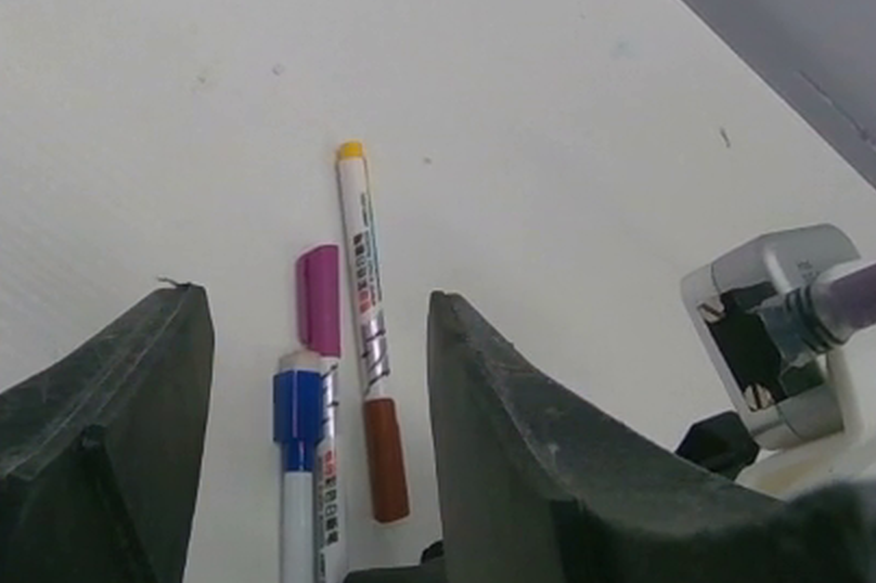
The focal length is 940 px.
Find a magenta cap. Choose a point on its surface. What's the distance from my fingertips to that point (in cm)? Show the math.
Where the fingertips would meet: at (314, 310), depth ≈ 14.9 cm
Magenta cap: at (315, 269), depth ≈ 33.8 cm
Forward = object depth - fingertip depth = 33.8 - 14.9 = 18.9 cm
Right of the fingertips ≈ -0.6 cm
Down from the fingertips ≈ 0.7 cm
Total distance = sqrt(forward^2 + right^2 + down^2) = sqrt(18.9^2 + (-0.6)^2 + 0.7^2) = 18.9 cm
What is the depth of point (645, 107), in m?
0.49
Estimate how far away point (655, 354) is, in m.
0.43
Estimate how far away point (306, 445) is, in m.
0.31
